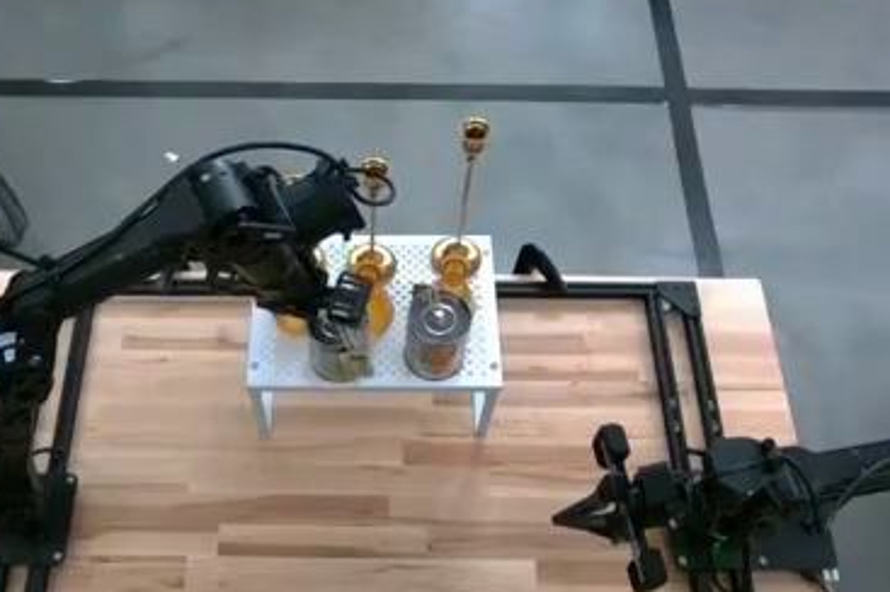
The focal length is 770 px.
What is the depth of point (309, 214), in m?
0.706
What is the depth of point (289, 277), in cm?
77.3
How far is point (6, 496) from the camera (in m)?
0.895
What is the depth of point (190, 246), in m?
0.657
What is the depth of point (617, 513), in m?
0.851
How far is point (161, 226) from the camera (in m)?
0.657
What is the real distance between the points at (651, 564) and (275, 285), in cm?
49.2
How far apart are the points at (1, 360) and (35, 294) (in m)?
0.086
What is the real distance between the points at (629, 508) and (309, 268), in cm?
44.5
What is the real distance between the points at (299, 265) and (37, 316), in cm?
25.7
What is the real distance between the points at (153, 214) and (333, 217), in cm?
16.0
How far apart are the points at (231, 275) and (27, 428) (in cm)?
26.9
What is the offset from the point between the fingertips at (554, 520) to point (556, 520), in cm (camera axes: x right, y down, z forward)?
0.1, -0.1, -0.6
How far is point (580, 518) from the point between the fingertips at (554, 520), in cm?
3.0
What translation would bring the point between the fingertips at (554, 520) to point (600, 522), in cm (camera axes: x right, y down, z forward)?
4.7, 0.0, -1.9
